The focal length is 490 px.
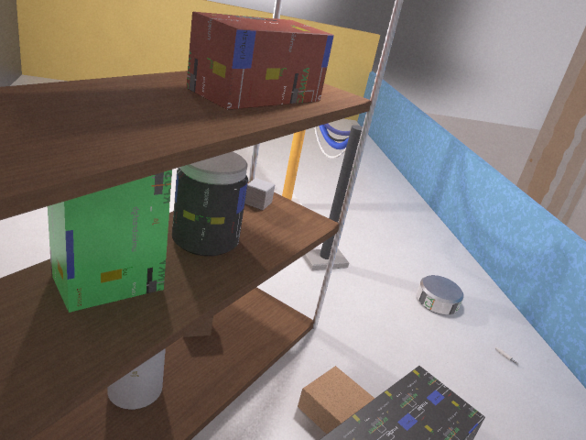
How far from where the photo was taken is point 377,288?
93.8 centimetres

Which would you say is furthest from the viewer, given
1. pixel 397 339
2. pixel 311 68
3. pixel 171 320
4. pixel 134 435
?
pixel 397 339

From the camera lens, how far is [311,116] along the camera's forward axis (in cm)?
51.4

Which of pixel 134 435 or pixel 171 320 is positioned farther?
pixel 134 435

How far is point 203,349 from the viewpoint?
0.71 m

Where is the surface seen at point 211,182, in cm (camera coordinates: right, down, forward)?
(-8.8, -4.0, 53.6)

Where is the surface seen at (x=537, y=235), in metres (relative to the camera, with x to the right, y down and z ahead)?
(0.476, 0.029, 0.927)

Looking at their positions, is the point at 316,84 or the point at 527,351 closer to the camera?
the point at 316,84

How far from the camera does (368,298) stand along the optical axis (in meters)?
0.91

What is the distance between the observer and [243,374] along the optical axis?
680 mm

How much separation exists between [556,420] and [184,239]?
608 millimetres

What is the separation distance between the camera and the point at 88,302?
474 mm

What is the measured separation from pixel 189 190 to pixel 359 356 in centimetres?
39.7

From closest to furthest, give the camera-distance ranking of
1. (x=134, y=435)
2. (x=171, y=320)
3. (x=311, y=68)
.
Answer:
(x=171, y=320)
(x=311, y=68)
(x=134, y=435)

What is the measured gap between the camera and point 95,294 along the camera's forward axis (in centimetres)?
47.4

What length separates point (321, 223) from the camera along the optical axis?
2.320ft

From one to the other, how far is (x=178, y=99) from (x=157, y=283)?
18.4cm

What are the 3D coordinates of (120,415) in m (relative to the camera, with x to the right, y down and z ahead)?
(-0.203, 0.230, 0.595)

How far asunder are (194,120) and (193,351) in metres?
0.38

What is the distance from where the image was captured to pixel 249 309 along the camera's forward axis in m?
0.80

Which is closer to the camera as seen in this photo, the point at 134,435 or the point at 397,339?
the point at 134,435

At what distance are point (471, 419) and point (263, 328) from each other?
32.7 cm

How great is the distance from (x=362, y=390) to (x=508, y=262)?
20.44 inches
